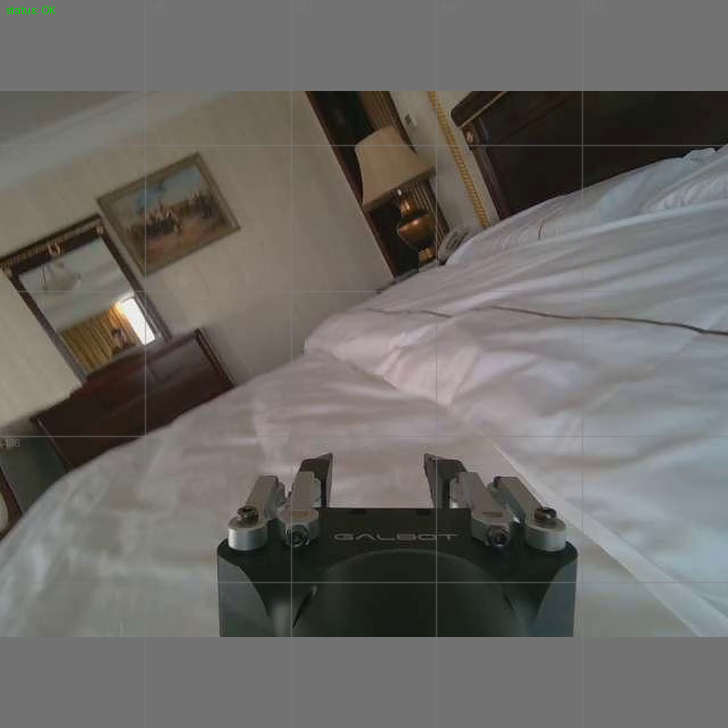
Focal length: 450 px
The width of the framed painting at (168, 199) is 80cm.
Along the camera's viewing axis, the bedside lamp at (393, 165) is 228cm out.
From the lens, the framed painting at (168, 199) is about 329cm away.
